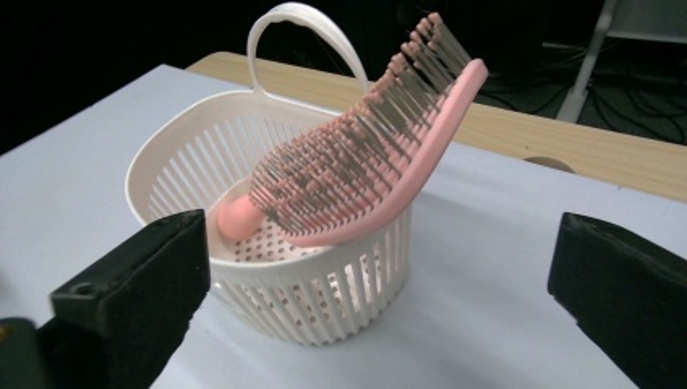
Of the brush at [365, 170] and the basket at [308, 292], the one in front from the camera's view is the brush.
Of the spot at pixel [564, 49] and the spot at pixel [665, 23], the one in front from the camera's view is the spot at pixel [665, 23].
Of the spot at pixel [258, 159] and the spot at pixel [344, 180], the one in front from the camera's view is the spot at pixel [344, 180].
